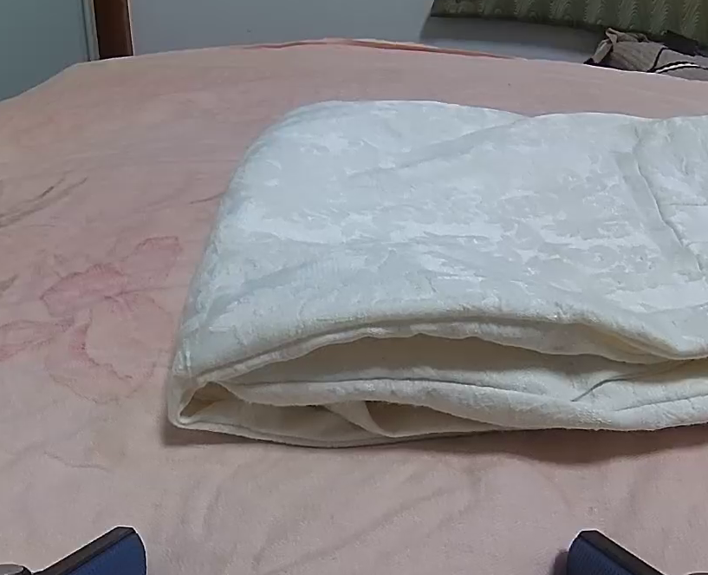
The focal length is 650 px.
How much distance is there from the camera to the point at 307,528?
0.437ft

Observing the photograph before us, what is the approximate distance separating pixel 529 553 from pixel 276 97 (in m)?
0.393

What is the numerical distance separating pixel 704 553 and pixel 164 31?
1.668 metres

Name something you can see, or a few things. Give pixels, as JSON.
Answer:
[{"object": "white pants", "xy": [542, 265]}]

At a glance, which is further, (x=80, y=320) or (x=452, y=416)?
(x=80, y=320)

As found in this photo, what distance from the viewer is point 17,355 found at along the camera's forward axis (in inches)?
7.41

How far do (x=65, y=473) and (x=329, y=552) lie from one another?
0.069m

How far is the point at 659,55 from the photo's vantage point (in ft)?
3.786

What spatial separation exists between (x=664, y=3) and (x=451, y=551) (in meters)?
1.570

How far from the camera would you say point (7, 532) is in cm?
12.7

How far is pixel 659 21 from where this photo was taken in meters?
1.333

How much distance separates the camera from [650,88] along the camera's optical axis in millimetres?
574

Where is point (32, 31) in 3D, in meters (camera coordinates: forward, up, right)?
(1.183, 0.566, -0.667)

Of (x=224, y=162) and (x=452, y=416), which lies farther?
(x=224, y=162)

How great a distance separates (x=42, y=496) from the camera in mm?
137

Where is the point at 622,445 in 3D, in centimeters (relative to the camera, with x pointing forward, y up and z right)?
(15.4, -3.9, 6.9)

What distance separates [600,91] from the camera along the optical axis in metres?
0.528

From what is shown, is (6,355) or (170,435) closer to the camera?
(170,435)
